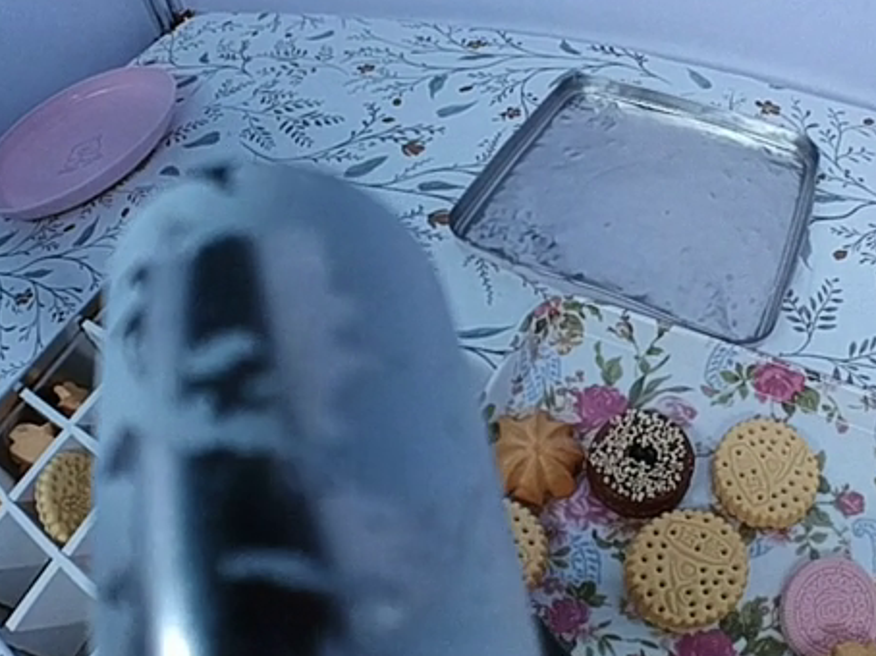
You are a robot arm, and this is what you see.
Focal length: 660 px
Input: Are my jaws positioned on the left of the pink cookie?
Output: yes
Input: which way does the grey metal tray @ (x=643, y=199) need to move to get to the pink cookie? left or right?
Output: right
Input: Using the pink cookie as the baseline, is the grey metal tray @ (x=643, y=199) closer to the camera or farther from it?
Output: farther
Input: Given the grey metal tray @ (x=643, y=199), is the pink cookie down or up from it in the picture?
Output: down
